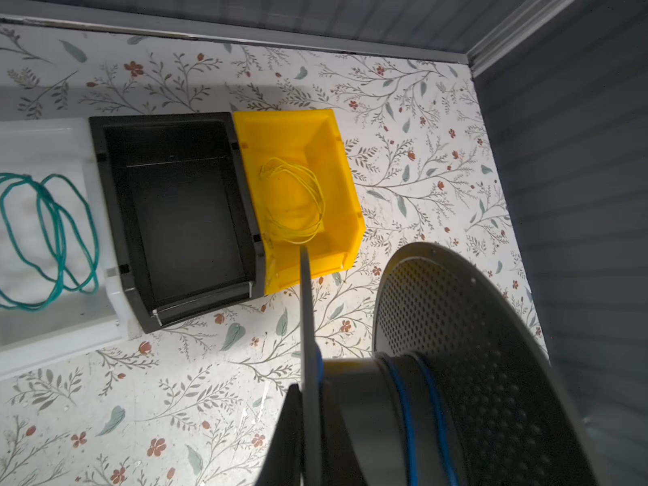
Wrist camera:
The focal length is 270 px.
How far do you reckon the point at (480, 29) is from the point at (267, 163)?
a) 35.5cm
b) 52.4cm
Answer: b
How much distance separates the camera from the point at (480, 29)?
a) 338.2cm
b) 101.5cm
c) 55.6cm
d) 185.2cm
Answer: c
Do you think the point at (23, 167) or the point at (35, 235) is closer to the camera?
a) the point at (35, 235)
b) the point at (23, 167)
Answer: b
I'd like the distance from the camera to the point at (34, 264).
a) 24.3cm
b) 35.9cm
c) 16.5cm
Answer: a
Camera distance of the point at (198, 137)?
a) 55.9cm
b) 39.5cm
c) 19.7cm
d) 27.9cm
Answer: d
